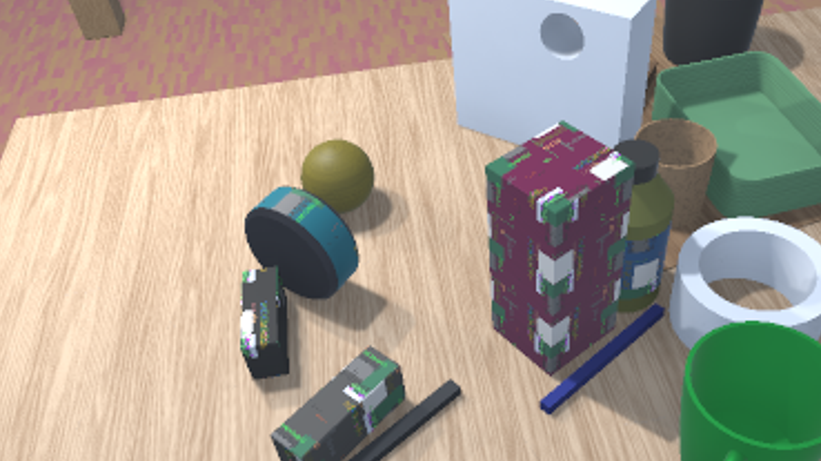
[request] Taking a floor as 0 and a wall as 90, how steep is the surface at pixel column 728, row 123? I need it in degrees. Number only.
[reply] 0
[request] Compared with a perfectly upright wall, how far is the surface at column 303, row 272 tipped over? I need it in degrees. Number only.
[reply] 0
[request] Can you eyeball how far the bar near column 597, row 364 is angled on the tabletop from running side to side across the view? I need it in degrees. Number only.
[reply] 41
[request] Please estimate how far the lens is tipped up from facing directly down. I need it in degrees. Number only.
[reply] 48
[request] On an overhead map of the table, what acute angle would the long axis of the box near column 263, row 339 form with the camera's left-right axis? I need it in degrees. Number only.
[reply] 83
